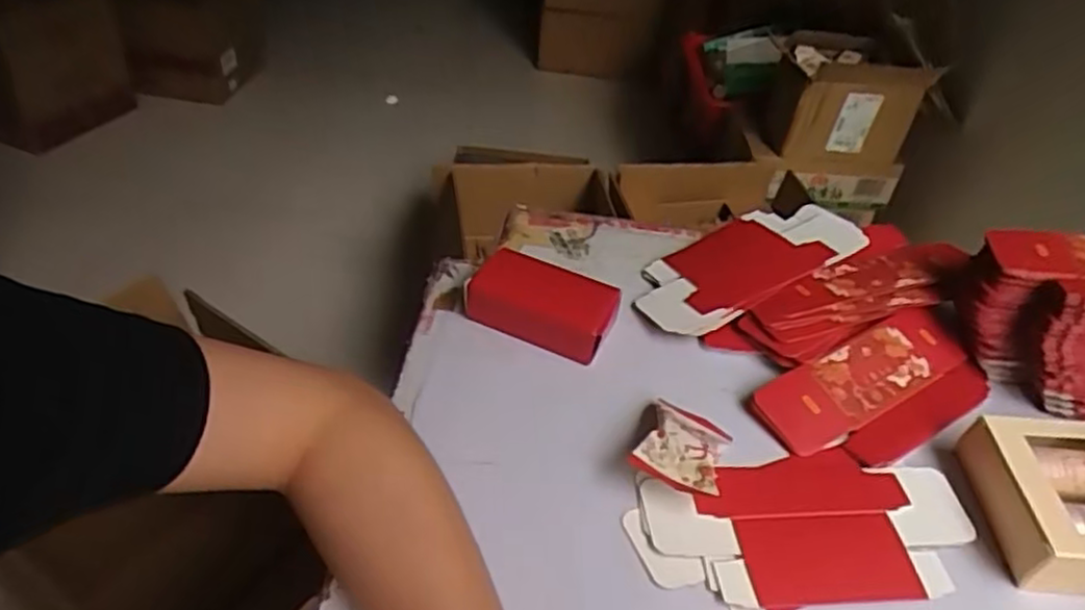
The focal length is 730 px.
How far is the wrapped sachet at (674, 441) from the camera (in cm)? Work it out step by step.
Edge pixels: (630, 452), (718, 491)
True span ~ 5.6 cm
Apparent span = sqrt((718 - 630)**2 + (491 - 452)**2) = 96 px
Distance = focal length * true span / apparent span = 730 * 5.6 / 96 = 42.6 cm
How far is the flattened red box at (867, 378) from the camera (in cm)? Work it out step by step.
Edge pixels: (783, 445), (962, 349)
True span ~ 13.1 cm
Apparent span = sqrt((962 - 783)**2 + (445 - 349)**2) = 203 px
Distance = focal length * true span / apparent span = 730 * 13.1 / 203 = 47.1 cm
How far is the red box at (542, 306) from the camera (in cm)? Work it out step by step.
Edge pixels: (472, 276), (607, 330)
True span ~ 9.9 cm
Apparent span = sqrt((607 - 472)**2 + (330 - 276)**2) = 145 px
Distance = focal length * true span / apparent span = 730 * 9.9 / 145 = 49.8 cm
